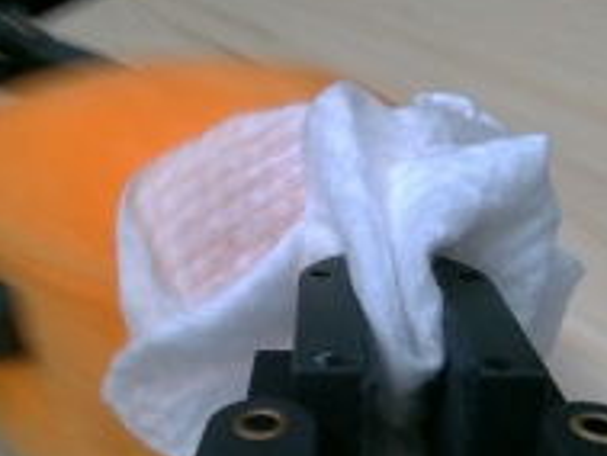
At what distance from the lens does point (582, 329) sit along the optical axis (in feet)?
0.676

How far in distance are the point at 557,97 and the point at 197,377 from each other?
24.0cm

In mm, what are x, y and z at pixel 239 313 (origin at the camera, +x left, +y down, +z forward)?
(9, 12, 98)

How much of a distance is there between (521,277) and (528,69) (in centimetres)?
23.0

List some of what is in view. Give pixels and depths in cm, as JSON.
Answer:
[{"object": "white wipe", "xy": [409, 178], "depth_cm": 9.9}]

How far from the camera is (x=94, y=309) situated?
4.38 inches

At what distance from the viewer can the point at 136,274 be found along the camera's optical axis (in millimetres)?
103

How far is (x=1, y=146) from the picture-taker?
0.131 metres

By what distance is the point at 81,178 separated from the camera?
123 millimetres

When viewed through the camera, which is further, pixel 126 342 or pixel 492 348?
pixel 126 342

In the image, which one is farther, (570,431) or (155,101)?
(155,101)

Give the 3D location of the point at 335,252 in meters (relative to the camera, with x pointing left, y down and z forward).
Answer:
(-0.005, 0.003, 0.099)

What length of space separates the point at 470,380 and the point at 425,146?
0.043 metres

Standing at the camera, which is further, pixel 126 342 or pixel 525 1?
pixel 525 1

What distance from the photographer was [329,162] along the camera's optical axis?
10.1cm

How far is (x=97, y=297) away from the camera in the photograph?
0.111 metres

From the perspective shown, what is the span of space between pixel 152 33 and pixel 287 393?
38.5cm

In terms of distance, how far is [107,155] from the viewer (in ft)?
0.409
